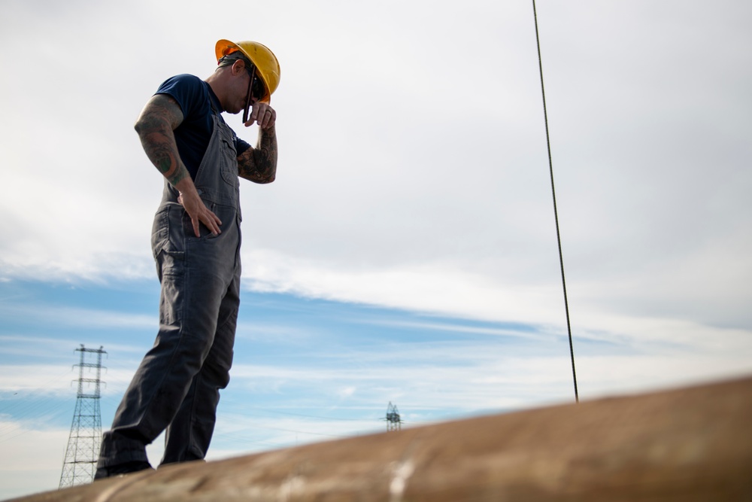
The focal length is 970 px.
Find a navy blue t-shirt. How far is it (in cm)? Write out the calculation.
Location: (194, 118)
Edges: (183, 74), (195, 178)
Span in pixels = √((195 − 183)² + (178 − 74)²) = 105 px
True span ≈ 41.3 cm
Distance = focal length × true span / span in pixels = 970 × 41.3 / 105 = 381.5 cm
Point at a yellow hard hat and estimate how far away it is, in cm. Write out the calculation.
Location: (257, 59)
Edges: (222, 39), (279, 82)
Span in pixels = √((279 − 222)² + (82 − 39)²) = 71 px
True span ≈ 31.0 cm
Distance = focal length × true span / span in pixels = 970 × 31.0 / 71 = 423.5 cm
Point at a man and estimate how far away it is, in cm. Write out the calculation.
Location: (194, 254)
Edges: (149, 467), (233, 43)
Span in pixels = √((233 − 149)² + (467 − 43)²) = 432 px
True span ≈ 163.8 cm
Distance = focal length × true span / span in pixels = 970 × 163.8 / 432 = 367.8 cm
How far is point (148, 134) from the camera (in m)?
3.579
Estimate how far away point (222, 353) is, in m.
3.914
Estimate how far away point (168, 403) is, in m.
3.357
